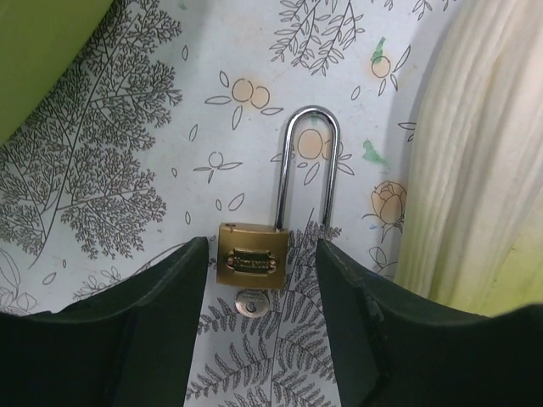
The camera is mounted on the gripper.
sensor-to-point at column 149, row 150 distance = 15 centimeters.
distance from camera to the point at column 274, row 16 = 13 centimeters.
further back: the point at column 344, row 329 or the point at column 284, row 21 = The point at column 284, row 21.
distance between the point at column 227, row 95 and the point at column 284, row 21 = 4 centimeters.
the point at column 227, row 95 z-depth = 14 centimeters.
depth to the point at column 448, row 299 = 12 centimeters.
depth at the point at column 237, row 87 = 14 centimeters.
